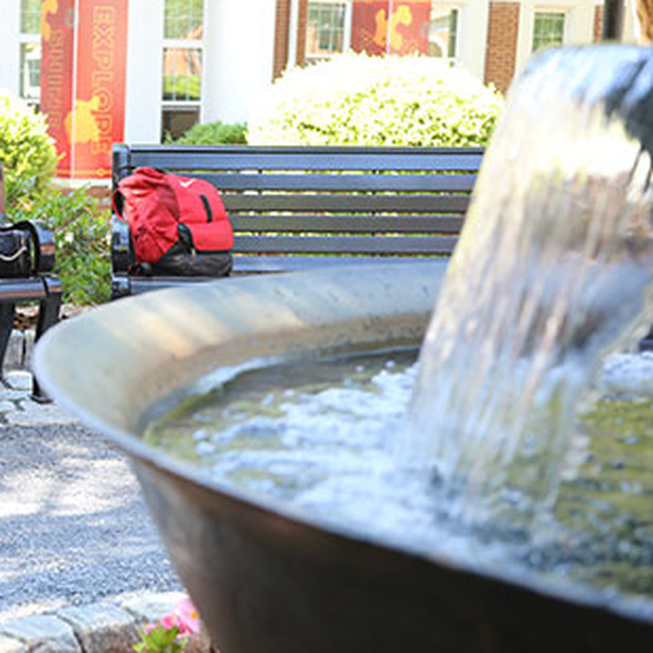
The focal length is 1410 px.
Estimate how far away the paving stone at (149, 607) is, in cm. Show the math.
Opposite edges: (112, 601), (183, 601)
Actual span ≈ 15.8 cm
Span in pixels = 183 − 112 = 71 px
Depth = focal length × actual span / span in pixels = 1410 × 15.8 / 71 = 313.8 cm
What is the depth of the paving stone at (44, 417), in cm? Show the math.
Opposite edges: (4, 419), (72, 416)
Actual span ≈ 27.4 cm
Span in pixels = √((72 − 4)² + (419 − 416)²) = 68 px
Depth = focal length × actual span / span in pixels = 1410 × 27.4 / 68 = 568.1 cm
